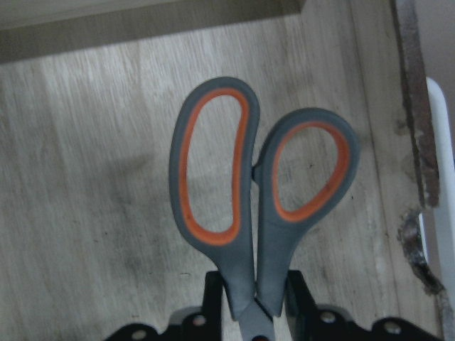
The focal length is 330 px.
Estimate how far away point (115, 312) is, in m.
0.195
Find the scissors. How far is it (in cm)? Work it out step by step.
Position in the image: (254, 300)
Opposite edges: (169, 167), (303, 234)
Size in pixels = √((303 - 169)² + (234 - 167)²) = 150 px
Physical size ≈ 6.5 cm
Distance from the camera = focal length · physical size / size in pixels = 330 · 6.5 / 150 = 14.3 cm
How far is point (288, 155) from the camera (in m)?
0.204
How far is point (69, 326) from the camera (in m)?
0.192
